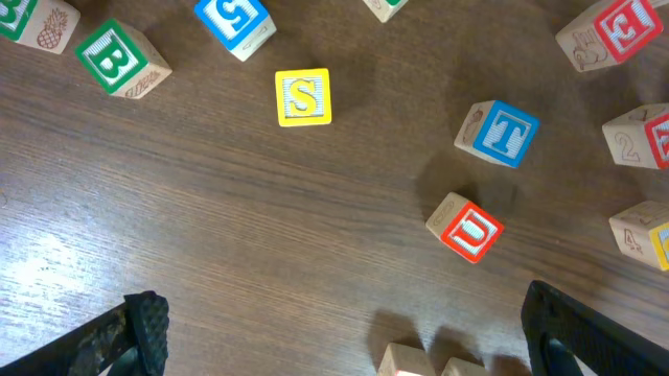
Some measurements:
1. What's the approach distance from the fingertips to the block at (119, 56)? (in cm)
Approx. 12.7 cm
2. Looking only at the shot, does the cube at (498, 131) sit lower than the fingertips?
No
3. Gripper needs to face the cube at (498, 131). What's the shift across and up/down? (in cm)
9.5 cm to the right; 1.6 cm up
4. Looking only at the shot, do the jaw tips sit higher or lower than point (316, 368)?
Higher
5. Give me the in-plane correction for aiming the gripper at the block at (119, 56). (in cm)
11.8 cm to the left; 5.6 cm up
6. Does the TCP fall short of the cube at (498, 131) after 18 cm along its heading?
No
